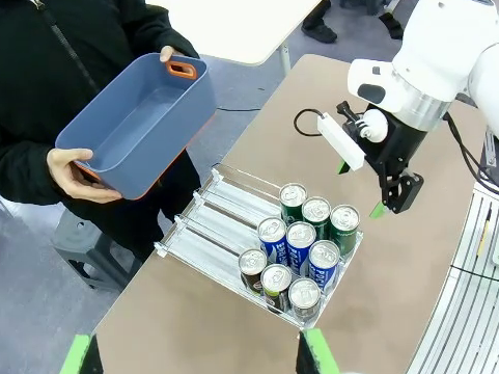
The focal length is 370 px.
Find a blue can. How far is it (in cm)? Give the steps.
Pixel: (273, 229)
Edges: (261, 242), (286, 241)
Size in pixels = sqrt((286 - 261)^2 + (242 - 241)^2) = 25 px
Actual size ≈ 4.3 cm
Distance = focal length * actual size / size in pixels = 370 * 4.3 / 25 = 63.6 cm
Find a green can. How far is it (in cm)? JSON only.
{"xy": [344, 218], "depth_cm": 61.2}
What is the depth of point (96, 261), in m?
1.56
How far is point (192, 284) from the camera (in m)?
0.79
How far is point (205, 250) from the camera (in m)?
0.81
